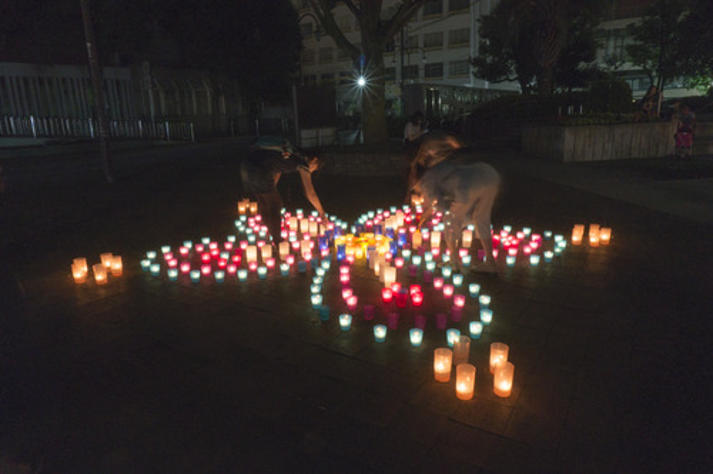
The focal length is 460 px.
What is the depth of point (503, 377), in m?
3.283
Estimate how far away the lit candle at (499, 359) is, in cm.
352.5
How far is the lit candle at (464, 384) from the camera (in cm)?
324.2
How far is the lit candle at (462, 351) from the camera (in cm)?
371.9
